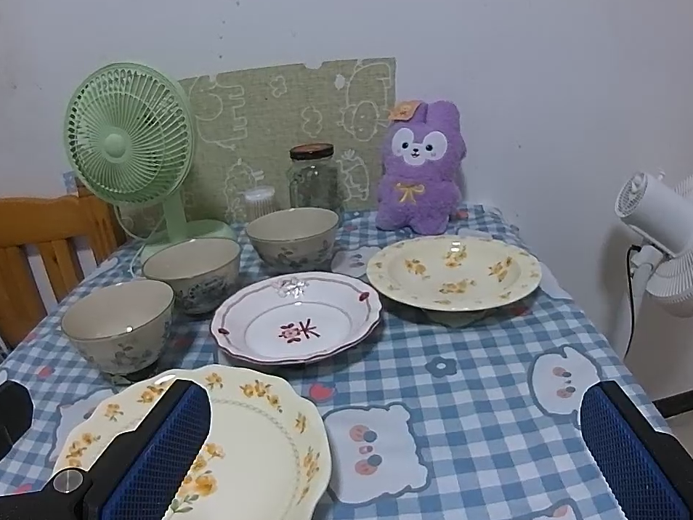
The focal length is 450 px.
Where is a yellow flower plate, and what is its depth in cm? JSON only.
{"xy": [444, 274], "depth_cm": 56.7}
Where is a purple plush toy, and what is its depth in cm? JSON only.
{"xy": [424, 149], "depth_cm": 68.5}
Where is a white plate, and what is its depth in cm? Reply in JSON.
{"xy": [303, 317], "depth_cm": 48.3}
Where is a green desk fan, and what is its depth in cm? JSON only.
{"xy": [129, 120], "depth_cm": 49.9}
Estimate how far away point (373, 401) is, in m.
0.362
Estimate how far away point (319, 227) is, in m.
0.618
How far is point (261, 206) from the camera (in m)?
0.716
